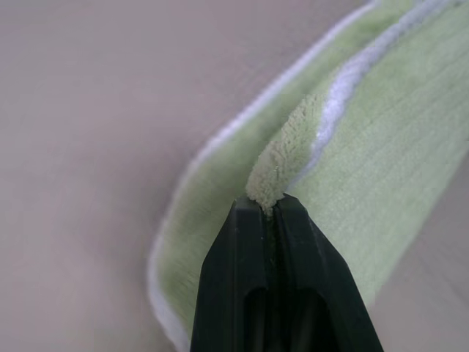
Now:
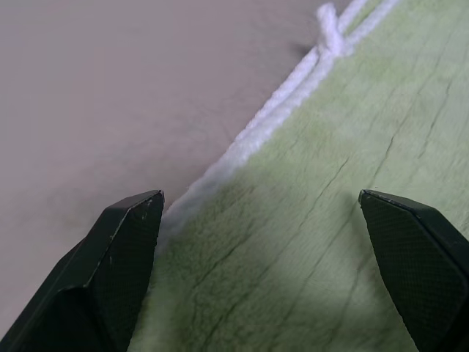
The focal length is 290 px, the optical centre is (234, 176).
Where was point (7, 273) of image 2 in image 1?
[194, 104]
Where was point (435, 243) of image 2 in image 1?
on the gripper
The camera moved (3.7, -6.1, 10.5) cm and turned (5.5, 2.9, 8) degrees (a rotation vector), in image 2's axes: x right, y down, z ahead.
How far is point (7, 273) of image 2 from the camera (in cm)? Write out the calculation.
Same point in image 1: (194, 104)
Lens distortion: small
With the camera's turn undone = (194, 104) rotated by (-5.5, -2.9, -8) degrees = (172, 140)
Disparity in x = 172 - 7 = 165 px
Pixels from centre = 172 - 234 = -62 px
Depth = (focal length * move right - pixels from centre * move ahead) / disparity = (290 * 3.7 - (-62) * 10.5) / 165 = (1073 - (-651)) / 165 = 1724 / 165 = 10.4 cm
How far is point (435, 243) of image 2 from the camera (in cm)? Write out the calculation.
Same point in image 1: it moves with the camera, so can't triangulate
Depth: about 6.5 cm
